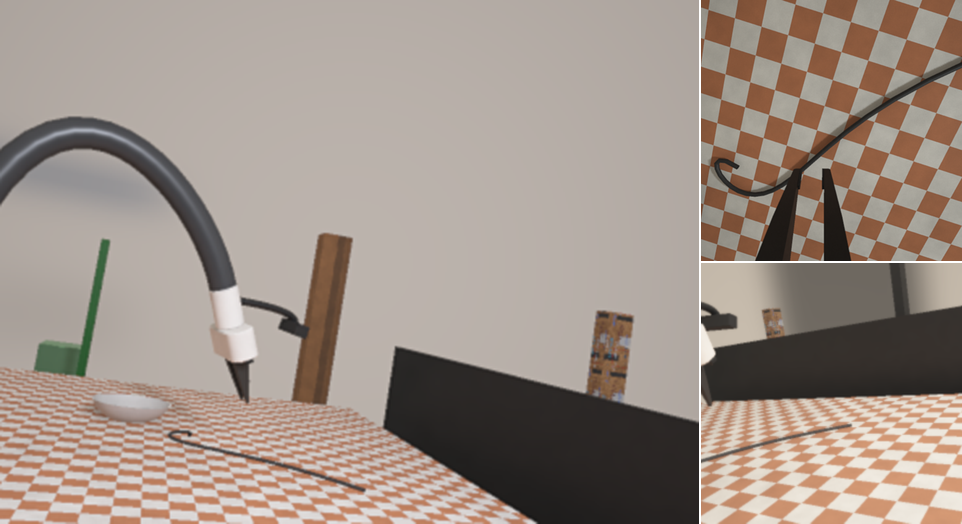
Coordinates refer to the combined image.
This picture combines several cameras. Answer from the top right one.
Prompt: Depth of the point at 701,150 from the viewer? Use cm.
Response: About 23.1 cm.

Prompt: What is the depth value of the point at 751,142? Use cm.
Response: About 22.7 cm.

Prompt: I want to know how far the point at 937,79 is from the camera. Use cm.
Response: About 20.3 cm.

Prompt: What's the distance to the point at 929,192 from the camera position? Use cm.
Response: About 23.7 cm.

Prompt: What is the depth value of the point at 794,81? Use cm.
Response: About 20.9 cm.

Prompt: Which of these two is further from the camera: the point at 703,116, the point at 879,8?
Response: The point at 703,116.

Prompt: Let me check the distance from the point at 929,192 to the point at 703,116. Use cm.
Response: About 32.5 cm.

